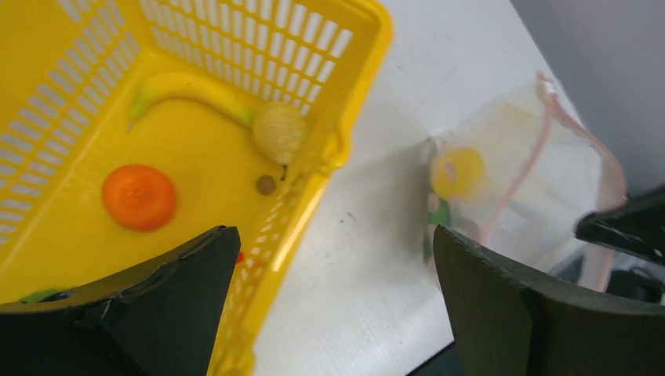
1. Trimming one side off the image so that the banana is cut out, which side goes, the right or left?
left
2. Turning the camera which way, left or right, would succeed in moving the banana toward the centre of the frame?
left
